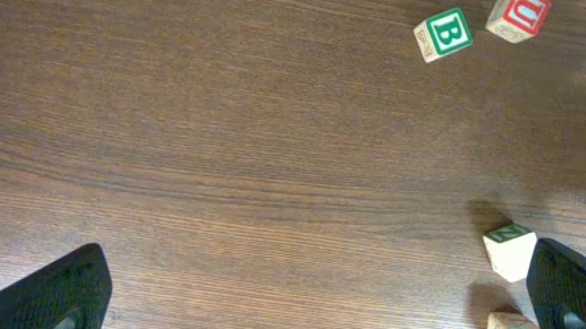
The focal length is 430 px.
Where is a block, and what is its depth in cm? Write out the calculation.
Pixel: (522, 7)
Edges: (495, 3), (540, 25)
Apparent size = sqrt((540 - 495)^2 + (25 - 3)^2) = 50 px
Real size: about 3.8 cm
Depth = focal length * real size / apparent size = 430 * 3.8 / 50 = 32.7 cm
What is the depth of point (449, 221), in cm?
34.3
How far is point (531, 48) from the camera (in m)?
0.354
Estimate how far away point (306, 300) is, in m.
0.334
